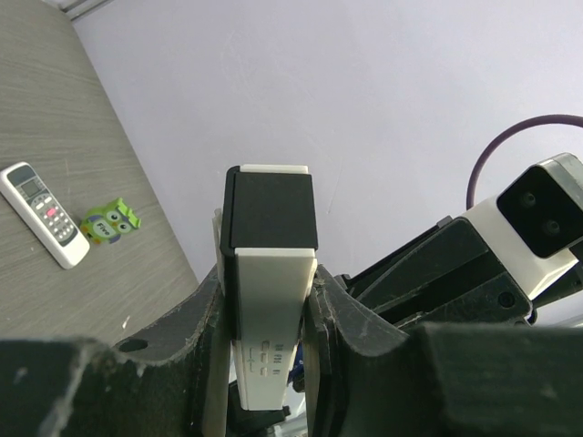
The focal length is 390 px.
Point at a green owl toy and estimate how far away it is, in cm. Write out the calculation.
Pixel: (111, 220)
Edges: (100, 207), (118, 239)
Apparent span = sqrt((118 - 100)**2 + (239 - 207)**2) = 37 px
Real span ~ 5.2 cm
Distance = focal length * real span / apparent span = 390 * 5.2 / 37 = 54.8 cm
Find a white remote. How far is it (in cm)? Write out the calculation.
Pixel: (27, 195)
Edges: (7, 168), (80, 259)
Apparent span = sqrt((80 - 7)**2 + (259 - 168)**2) = 117 px
Real span ~ 13.2 cm
Distance = focal length * real span / apparent span = 390 * 13.2 / 117 = 44.0 cm
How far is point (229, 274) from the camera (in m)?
0.097
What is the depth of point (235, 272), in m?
0.096
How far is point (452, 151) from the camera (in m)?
0.787
